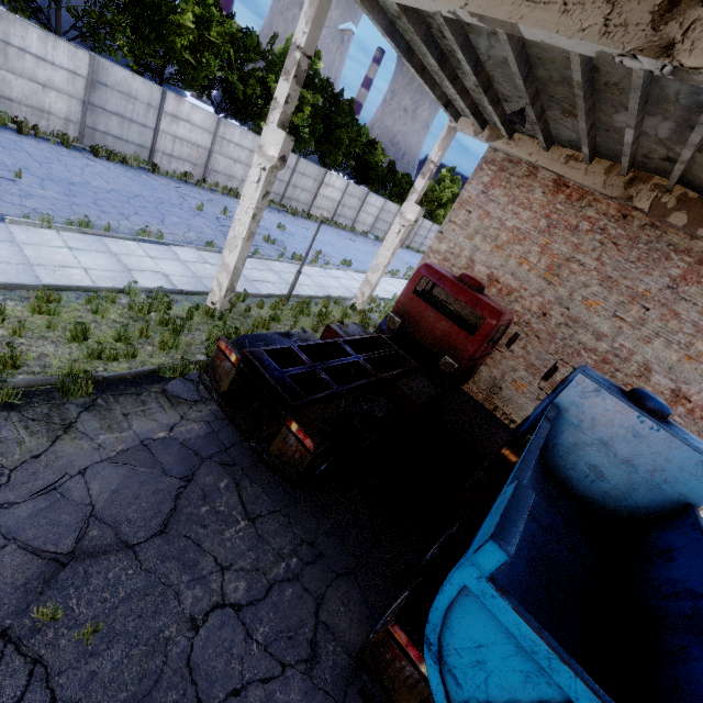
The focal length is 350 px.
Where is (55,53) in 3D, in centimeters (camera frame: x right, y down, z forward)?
(-1150, -1159, 1366)

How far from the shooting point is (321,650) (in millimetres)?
4395

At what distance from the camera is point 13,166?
1133cm

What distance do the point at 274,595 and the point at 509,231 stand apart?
1254cm

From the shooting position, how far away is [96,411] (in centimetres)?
566

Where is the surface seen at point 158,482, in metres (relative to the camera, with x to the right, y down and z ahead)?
(-2.82, 1.92, 5.14)

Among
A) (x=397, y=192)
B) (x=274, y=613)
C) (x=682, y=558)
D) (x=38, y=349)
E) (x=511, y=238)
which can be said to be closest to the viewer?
(x=274, y=613)

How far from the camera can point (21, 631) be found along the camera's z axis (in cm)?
332

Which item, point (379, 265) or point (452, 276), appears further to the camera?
point (379, 265)

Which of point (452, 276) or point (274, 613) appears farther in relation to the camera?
point (452, 276)

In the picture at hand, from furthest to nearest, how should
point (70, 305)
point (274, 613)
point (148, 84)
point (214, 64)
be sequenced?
point (214, 64) > point (148, 84) > point (70, 305) > point (274, 613)

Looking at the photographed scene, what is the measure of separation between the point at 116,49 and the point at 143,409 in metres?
19.5

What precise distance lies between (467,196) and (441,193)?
36.4m

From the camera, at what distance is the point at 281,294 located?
12688mm

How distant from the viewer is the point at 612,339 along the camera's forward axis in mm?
10945

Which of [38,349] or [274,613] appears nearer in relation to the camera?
[274,613]

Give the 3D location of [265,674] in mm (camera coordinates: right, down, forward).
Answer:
(-977, 3665, 3982)

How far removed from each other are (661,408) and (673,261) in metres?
5.42

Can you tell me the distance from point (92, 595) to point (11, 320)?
5.29 metres

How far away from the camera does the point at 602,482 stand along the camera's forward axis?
687cm

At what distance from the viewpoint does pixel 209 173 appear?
2080 cm

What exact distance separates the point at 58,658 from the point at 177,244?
11.4 m

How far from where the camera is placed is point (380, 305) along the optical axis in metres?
17.0
